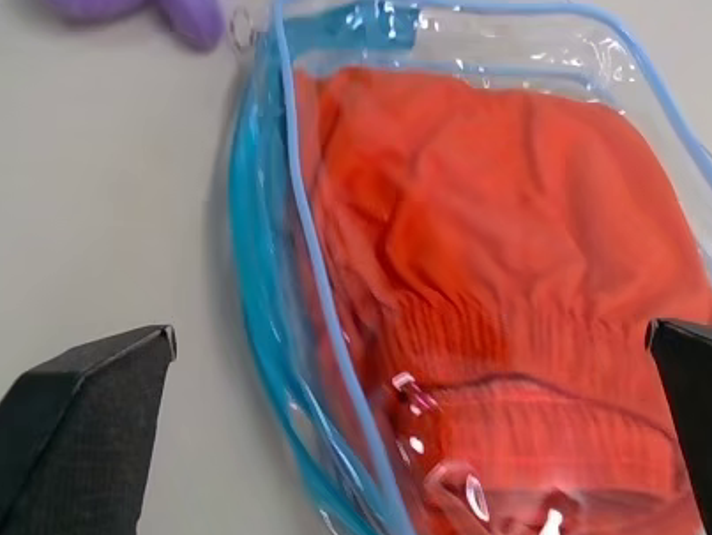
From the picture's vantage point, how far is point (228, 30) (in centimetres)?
33.9

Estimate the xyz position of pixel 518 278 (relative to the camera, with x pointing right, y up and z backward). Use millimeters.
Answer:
(53, -3, -227)

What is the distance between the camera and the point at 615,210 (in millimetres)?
261

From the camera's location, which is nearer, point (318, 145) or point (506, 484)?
point (506, 484)

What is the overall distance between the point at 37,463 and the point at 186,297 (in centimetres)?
19.5

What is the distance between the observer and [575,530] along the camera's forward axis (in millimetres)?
189

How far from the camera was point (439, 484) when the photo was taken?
0.18 meters

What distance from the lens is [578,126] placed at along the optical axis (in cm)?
28.8

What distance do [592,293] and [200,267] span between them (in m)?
0.14

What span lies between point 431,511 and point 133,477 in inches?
4.47

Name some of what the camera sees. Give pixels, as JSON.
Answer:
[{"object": "pouch", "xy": [264, 233]}]

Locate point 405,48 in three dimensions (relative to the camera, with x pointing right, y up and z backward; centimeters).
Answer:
(2.3, 10.2, -32.7)

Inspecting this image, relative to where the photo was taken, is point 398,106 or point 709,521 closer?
point 709,521

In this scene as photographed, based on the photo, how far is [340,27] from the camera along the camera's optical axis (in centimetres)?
31.2

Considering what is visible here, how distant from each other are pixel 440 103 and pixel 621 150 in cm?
7.8

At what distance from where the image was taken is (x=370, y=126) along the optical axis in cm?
26.4

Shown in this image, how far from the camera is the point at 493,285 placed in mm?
223

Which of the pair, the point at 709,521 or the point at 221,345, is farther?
the point at 221,345
